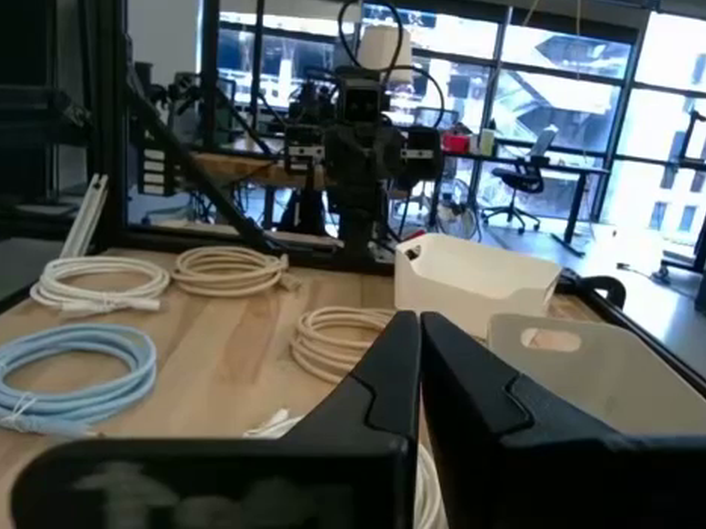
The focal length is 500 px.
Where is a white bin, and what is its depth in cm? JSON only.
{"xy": [457, 266], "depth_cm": 72.3}
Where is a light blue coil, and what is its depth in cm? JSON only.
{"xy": [61, 414], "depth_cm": 35.7}
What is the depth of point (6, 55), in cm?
296.5
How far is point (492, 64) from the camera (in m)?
4.164
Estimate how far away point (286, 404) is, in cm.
42.3
